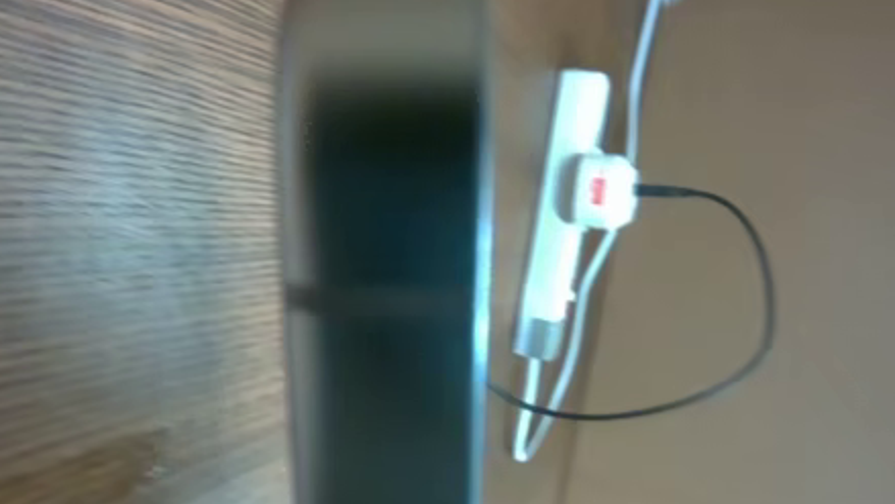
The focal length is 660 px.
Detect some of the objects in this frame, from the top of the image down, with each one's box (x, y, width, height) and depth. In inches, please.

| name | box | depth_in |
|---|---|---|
| white power strip | [514, 69, 96, 292] | 17.4 |
| white power plug | [573, 153, 65, 78] | 17.0 |

